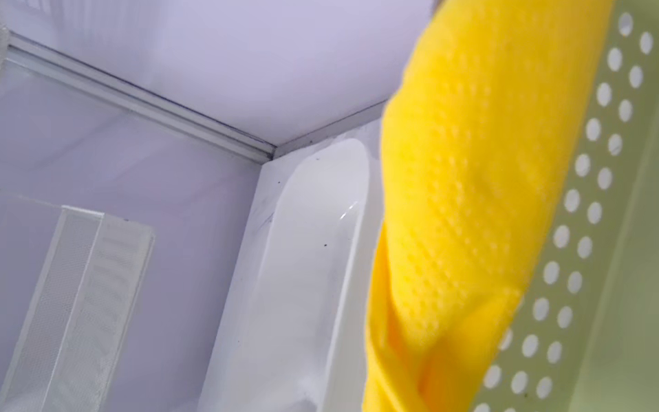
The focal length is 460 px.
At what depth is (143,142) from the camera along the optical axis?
743 mm

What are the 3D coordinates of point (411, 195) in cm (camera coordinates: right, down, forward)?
(1.1, -0.1, 5.9)

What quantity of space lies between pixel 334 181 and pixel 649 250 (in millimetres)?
262

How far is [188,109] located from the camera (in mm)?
747

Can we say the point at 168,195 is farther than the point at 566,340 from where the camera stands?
Yes

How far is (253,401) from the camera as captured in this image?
39.6cm

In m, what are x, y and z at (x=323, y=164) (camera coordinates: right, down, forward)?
(-0.002, -0.031, 0.385)

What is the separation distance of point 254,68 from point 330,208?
0.19 meters

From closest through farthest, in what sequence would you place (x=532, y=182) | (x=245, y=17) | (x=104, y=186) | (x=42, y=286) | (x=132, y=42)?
(x=532, y=182), (x=245, y=17), (x=132, y=42), (x=42, y=286), (x=104, y=186)

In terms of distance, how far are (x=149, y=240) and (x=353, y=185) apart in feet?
1.08

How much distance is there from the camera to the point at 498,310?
0.06 metres

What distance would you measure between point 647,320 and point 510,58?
16.7cm

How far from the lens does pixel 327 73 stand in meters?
0.48

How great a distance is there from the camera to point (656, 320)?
0.17m

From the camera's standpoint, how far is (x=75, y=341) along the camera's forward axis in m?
0.56

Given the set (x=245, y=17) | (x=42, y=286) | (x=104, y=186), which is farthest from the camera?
(x=104, y=186)

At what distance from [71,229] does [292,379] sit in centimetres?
41.5

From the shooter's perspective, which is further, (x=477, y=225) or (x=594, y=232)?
(x=594, y=232)

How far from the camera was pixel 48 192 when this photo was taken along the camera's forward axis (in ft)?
2.28

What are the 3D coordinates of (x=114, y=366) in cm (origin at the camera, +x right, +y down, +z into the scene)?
(-25.7, 18.6, 60.5)

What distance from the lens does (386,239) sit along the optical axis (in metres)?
0.07

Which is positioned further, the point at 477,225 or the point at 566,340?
the point at 566,340
